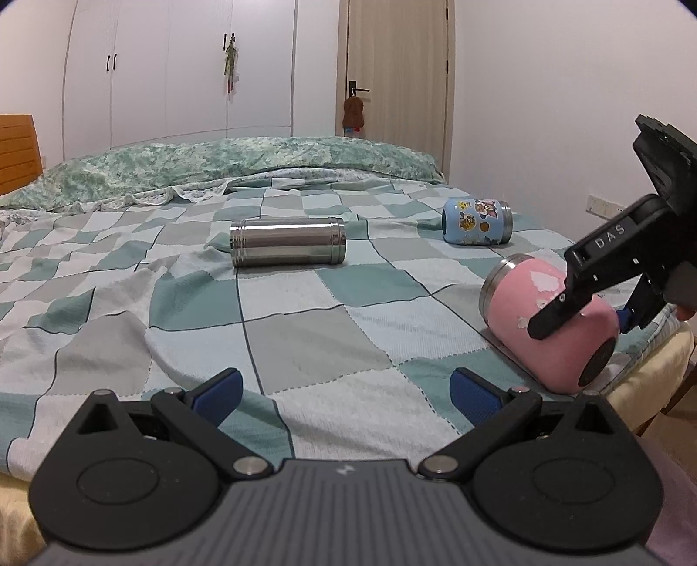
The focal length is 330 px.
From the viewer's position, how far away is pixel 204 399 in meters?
0.106

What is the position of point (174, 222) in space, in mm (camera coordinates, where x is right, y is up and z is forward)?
(-376, 149, 628)

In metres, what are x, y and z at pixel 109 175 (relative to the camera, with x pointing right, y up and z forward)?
(-0.831, 0.405, 0.865)

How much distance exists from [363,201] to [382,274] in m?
0.449

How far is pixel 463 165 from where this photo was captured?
224.6 cm

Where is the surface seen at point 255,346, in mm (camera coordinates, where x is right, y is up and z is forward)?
(-77, -46, 262)

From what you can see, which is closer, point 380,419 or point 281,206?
point 380,419

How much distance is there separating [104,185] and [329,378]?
1.091 metres

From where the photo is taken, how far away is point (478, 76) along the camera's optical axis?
6.079 ft

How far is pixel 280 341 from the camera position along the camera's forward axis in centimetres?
26.9

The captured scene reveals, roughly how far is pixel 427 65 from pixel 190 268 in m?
2.451

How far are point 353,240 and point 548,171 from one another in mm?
1611

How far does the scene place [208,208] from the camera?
0.725 metres

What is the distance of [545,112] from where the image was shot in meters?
1.398

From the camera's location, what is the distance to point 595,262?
0.147 metres

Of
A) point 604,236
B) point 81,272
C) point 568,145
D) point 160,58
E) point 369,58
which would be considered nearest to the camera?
point 604,236

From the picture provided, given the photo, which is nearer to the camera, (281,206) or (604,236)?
(604,236)

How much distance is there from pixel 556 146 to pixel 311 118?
5.104ft

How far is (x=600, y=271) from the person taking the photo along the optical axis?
152 millimetres

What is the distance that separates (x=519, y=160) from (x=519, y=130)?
201 mm

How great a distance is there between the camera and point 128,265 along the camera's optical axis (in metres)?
0.415

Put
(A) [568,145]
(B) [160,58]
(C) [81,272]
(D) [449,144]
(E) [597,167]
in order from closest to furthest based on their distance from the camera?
(C) [81,272] → (E) [597,167] → (A) [568,145] → (B) [160,58] → (D) [449,144]

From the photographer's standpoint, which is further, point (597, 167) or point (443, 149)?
point (443, 149)
